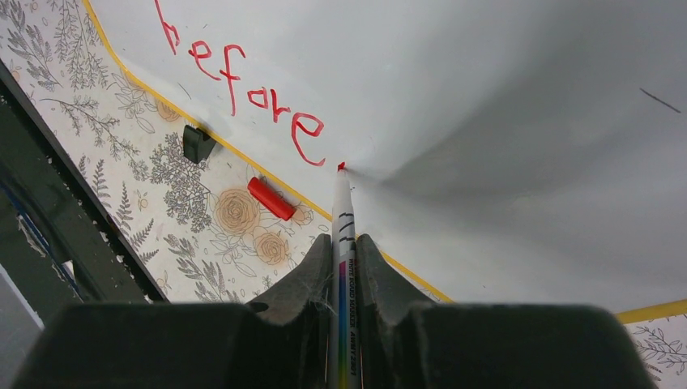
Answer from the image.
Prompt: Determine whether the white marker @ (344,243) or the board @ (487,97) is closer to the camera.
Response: the board

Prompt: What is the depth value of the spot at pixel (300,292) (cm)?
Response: 8.4 cm

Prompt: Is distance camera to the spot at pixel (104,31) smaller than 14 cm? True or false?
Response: false

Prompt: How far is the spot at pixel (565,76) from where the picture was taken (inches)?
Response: 3.8 in

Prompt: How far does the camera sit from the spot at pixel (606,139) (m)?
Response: 0.102 m

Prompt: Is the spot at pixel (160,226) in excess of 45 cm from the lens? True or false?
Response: false

